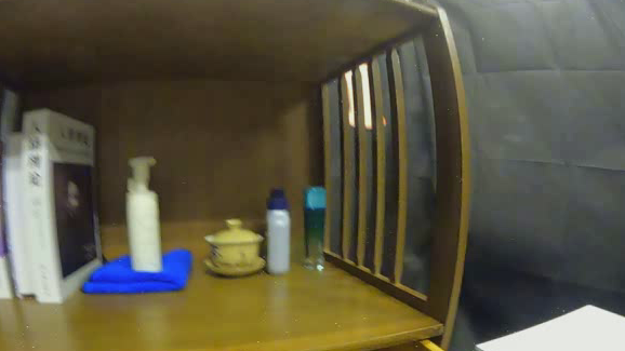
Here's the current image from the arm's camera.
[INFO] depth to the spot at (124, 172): 534mm
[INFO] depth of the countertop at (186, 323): 287mm
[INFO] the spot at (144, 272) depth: 390mm
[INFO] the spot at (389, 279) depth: 408mm
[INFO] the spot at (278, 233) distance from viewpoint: 492mm
